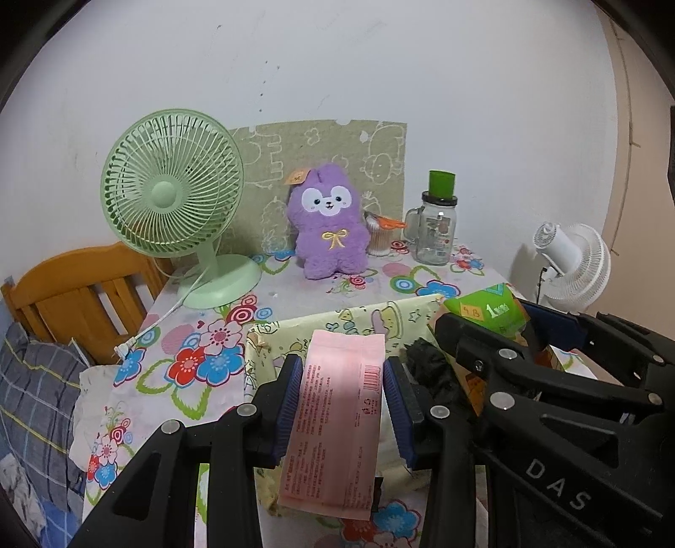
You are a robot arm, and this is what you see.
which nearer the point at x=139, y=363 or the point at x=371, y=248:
The point at x=139, y=363.
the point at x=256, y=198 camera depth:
49.6 cm.
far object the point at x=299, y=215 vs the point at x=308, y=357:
The point at x=299, y=215.
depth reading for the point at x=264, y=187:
48.7 cm.
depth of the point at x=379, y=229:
50.5 cm.
